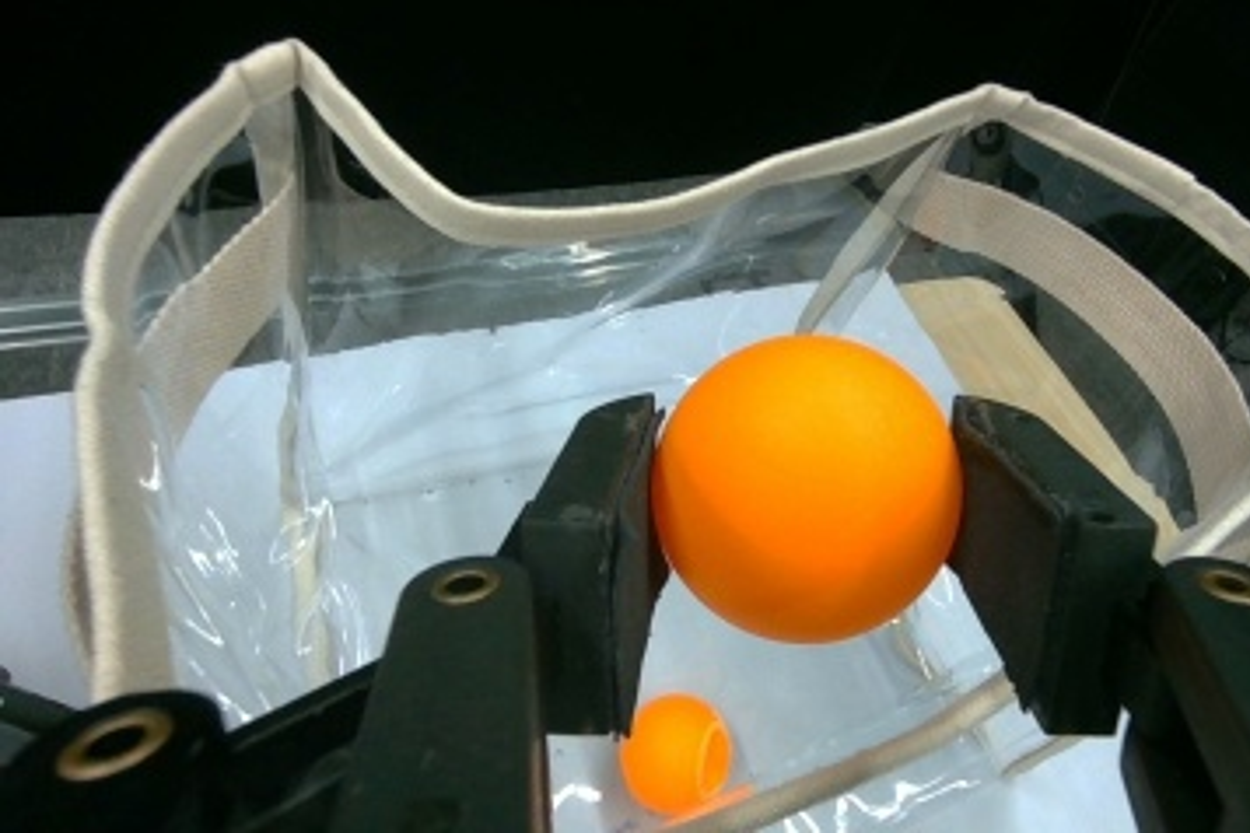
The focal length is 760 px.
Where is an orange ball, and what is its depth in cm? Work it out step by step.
Position in the image: (677, 747)
Endpoints: (621, 754), (730, 754)
Span in pixels = 730 - 621 = 109 px
Physical span ≈ 3.8 cm
Distance = focal length · physical span / span in pixels = 760 · 3.8 / 109 = 26.5 cm
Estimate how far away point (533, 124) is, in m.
1.099
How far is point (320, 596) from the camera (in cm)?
29.9
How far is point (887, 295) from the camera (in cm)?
47.8
